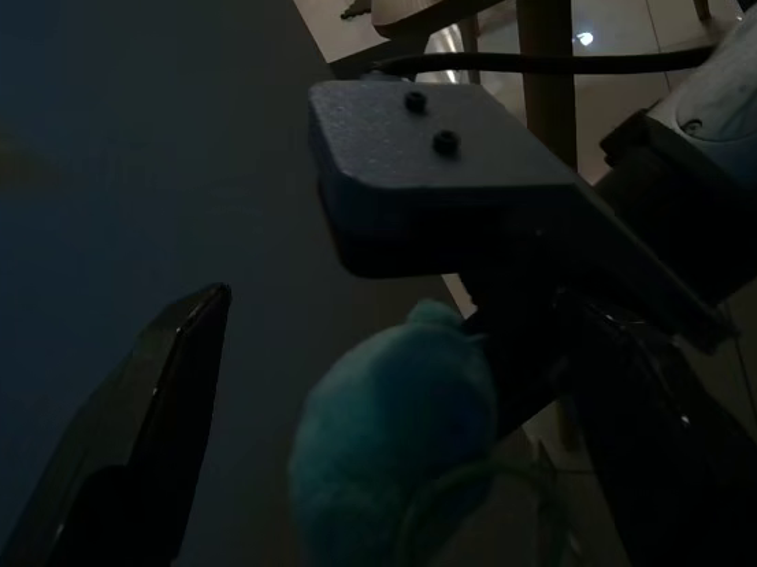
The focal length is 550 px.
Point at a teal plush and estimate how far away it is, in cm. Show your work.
Location: (401, 412)
Edge pixels: (319, 383), (432, 480)
Size in the image = √((432 - 319)² + (480 - 383)²) = 149 px
Real size ≈ 3.2 cm
Depth = focal length × real size / size in the image = 550 × 3.2 / 149 = 11.8 cm
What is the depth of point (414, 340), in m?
0.121
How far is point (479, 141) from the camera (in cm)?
12.9
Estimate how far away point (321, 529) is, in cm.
10.5
